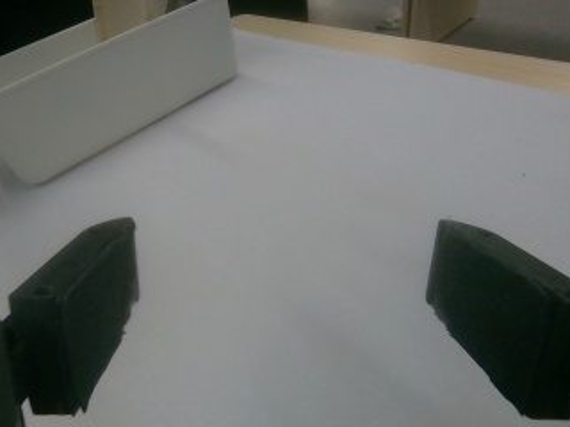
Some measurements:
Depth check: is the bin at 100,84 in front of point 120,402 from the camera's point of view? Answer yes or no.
No
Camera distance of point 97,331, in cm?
7.3 cm
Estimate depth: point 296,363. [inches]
8.0 in
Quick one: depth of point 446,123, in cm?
33.0 cm
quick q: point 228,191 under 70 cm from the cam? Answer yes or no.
Yes
